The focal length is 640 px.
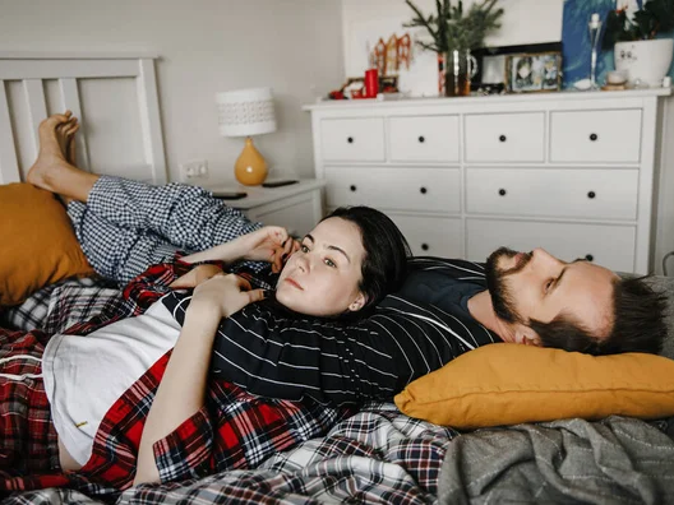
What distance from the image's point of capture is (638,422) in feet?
3.25

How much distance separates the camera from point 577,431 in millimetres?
975

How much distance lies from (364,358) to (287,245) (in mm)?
610

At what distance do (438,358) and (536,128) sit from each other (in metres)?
1.93

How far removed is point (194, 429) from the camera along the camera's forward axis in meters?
1.07

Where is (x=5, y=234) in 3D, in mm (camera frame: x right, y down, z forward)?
(-923, -52, 1767)

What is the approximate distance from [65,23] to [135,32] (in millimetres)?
317

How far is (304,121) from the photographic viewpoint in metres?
3.55

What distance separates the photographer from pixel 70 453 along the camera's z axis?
1.16 meters

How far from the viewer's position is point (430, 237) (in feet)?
10.5

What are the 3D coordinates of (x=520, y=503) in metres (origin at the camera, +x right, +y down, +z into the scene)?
(0.24, 0.33, 0.84)

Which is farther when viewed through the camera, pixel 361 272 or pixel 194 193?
pixel 194 193

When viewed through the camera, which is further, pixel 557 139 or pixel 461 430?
pixel 557 139

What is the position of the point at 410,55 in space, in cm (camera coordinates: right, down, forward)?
(40, -108, 350)

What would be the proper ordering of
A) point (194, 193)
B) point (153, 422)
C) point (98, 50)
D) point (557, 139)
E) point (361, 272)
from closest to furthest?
point (153, 422) < point (361, 272) < point (194, 193) < point (98, 50) < point (557, 139)

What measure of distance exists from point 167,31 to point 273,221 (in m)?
0.91

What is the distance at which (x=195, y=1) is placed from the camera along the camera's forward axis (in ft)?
9.12

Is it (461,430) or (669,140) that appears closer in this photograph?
(461,430)

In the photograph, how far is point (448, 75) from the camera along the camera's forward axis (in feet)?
10.2

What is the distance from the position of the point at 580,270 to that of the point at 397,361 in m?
0.38

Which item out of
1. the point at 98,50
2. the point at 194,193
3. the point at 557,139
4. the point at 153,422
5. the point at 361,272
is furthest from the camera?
the point at 557,139

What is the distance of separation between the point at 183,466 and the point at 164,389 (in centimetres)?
13

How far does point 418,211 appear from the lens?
3.19 meters
